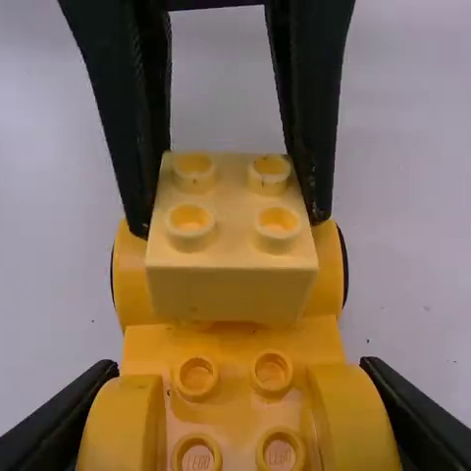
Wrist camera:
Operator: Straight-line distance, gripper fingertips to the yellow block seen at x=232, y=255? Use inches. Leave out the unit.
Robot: 1.5
